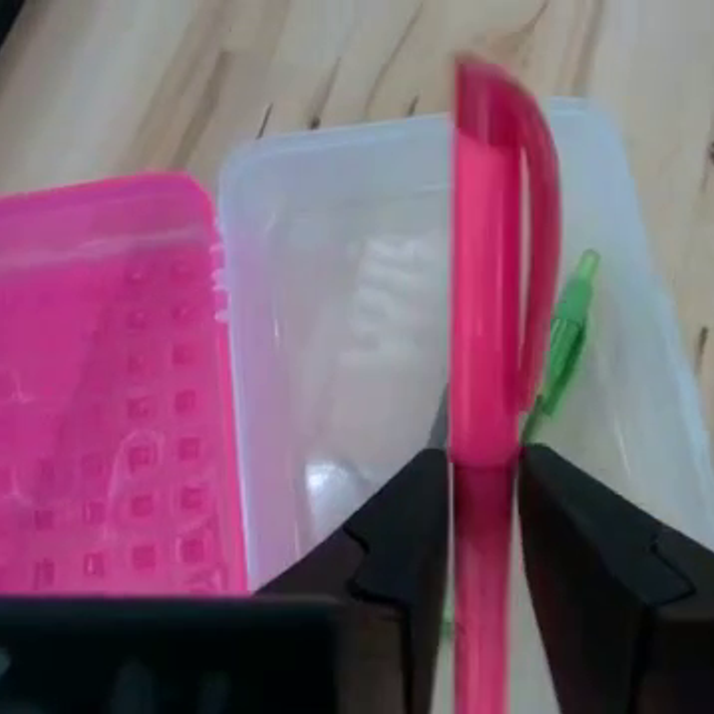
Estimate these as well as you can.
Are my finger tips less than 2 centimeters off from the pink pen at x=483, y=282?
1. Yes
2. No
2. No

